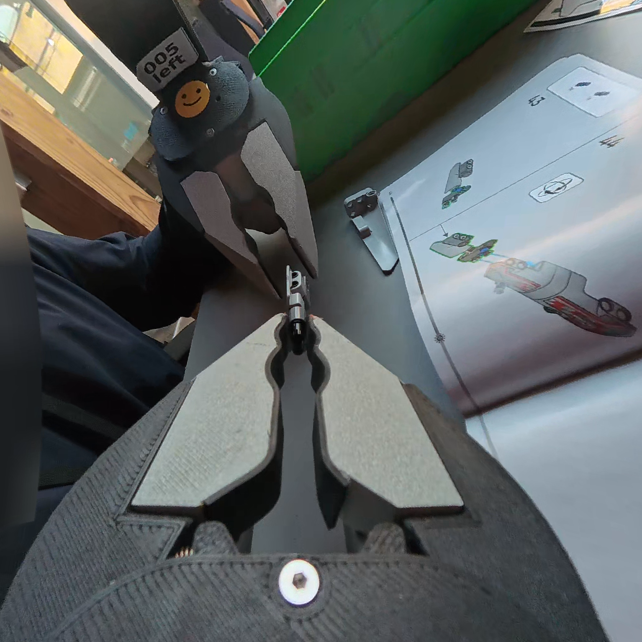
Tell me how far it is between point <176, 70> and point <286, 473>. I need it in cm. 25.9 centimetres
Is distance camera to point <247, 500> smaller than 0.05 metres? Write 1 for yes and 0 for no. 0
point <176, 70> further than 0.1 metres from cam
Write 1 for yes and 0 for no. 1
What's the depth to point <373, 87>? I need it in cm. 31.0 centimetres
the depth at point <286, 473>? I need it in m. 0.179 metres
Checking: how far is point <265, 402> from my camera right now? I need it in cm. 8.7 centimetres
